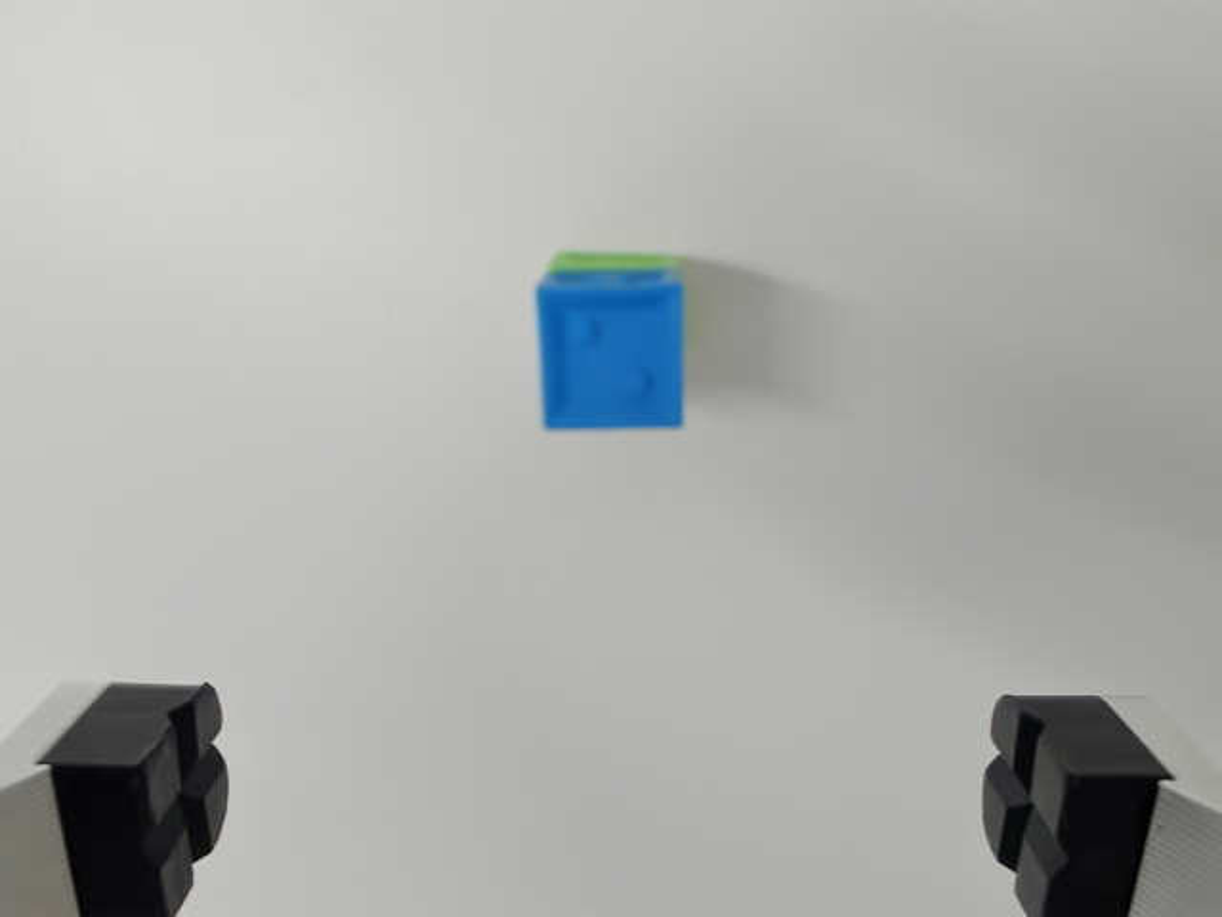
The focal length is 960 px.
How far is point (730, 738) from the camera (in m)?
0.515
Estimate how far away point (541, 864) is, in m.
0.537
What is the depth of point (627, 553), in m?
0.487
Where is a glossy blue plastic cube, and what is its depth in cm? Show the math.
Pixel: (608, 325)
Edges: (541, 348), (680, 348)
Size in pixels = 680 - 541 = 139 px
Actual size ≈ 5.2 cm
Distance = focal length × actual size / size in pixels = 960 × 5.2 / 139 = 35.9 cm
